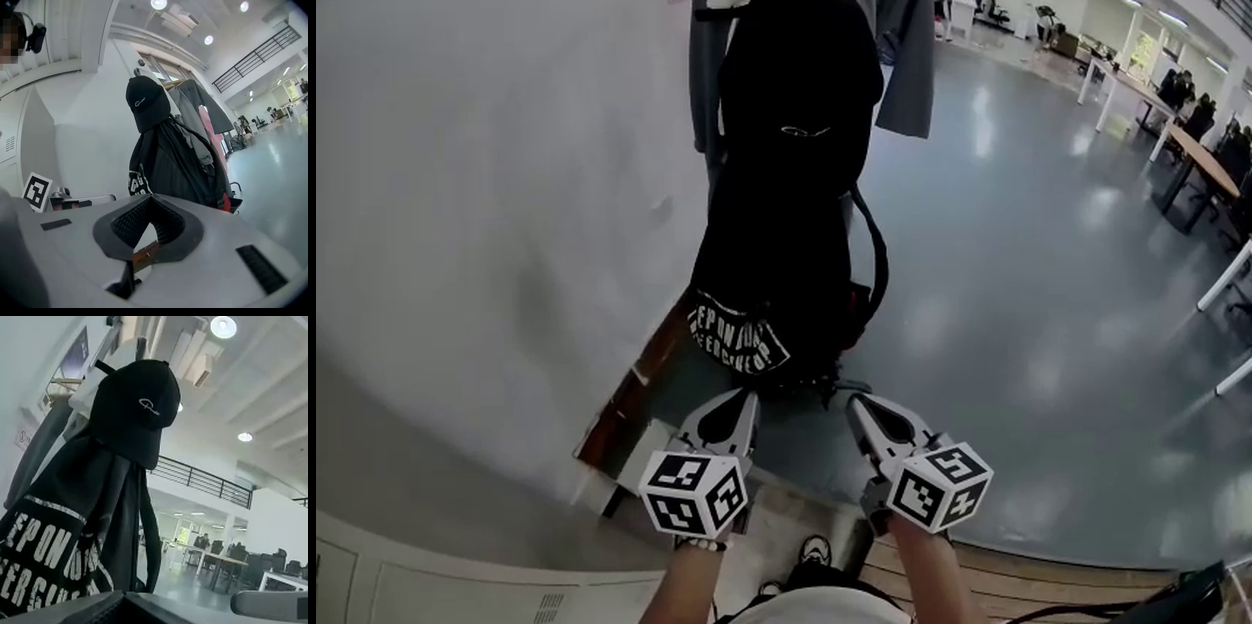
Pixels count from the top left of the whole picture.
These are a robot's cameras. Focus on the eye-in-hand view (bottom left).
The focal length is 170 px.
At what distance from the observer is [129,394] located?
0.325 metres

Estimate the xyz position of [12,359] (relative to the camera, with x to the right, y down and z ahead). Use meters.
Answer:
(-0.577, -0.523, 0.579)

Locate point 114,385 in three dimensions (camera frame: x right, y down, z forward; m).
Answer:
(-0.071, -0.164, 0.327)

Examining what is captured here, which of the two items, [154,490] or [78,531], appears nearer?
[78,531]

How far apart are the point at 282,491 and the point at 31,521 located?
381.73 inches

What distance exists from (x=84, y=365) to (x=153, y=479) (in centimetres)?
513.0

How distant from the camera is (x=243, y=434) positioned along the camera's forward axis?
258.47 inches

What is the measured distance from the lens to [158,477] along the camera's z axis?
251.91 inches

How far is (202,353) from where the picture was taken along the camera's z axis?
13.693ft

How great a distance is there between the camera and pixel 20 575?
0.112m

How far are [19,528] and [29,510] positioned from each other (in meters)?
0.022

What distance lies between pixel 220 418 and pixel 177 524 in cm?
464.8

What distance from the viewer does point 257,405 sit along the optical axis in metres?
6.013

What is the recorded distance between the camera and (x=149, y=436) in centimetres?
35.2

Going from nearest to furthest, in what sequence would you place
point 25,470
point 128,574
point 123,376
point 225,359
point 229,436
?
point 128,574 < point 123,376 < point 25,470 < point 225,359 < point 229,436

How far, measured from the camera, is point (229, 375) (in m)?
5.176

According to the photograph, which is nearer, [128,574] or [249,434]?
[128,574]
